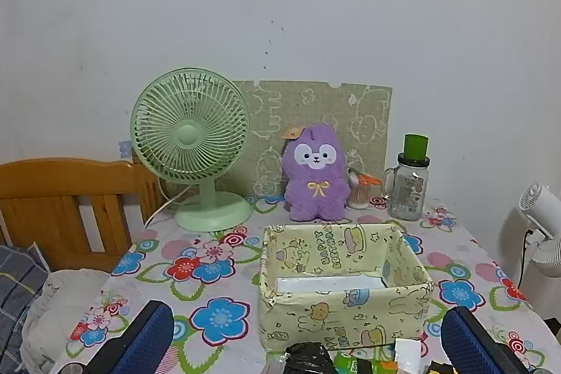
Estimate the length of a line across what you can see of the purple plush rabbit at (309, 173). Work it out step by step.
Physical span ≈ 12.5 cm
Edges: (287, 175), (345, 171)
Span in the image = √((345 - 287)² + (175 - 171)²) = 58 px
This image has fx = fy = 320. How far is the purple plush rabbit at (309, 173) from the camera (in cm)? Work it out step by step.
Depth = focal length × physical span / span in the image = 320 × 12.5 / 58 = 69.0 cm
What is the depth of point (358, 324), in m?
0.35
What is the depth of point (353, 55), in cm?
68.0
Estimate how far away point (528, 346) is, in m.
0.35
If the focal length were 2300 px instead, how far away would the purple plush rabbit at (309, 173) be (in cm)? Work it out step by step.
Depth = focal length × physical span / span in the image = 2300 × 12.5 / 58 = 495.7 cm
